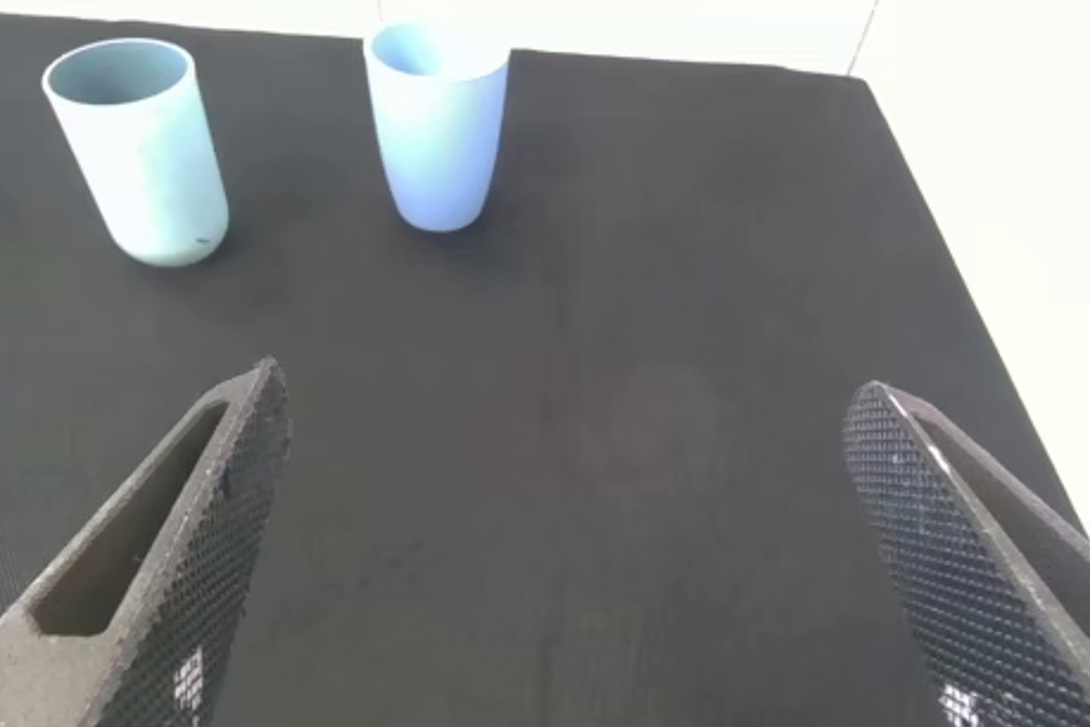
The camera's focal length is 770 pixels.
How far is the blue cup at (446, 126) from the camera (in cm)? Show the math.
Physical size ≈ 7.2 cm
Endpoints: (373, 121), (501, 130)
Size in the image = √((501 − 373)² + (130 − 121)²) = 128 px
Distance = focal length × physical size / size in the image = 770 × 7.2 / 128 = 43.3 cm
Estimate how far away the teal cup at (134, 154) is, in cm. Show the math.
Physical size ≈ 6.6 cm
Endpoints: (81, 168), (210, 136)
Size in the image = √((210 − 81)² + (168 − 136)²) = 133 px
Distance = focal length × physical size / size in the image = 770 × 6.6 / 133 = 38.2 cm
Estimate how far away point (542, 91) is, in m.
0.60
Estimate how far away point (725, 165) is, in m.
0.54
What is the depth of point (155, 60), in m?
0.41
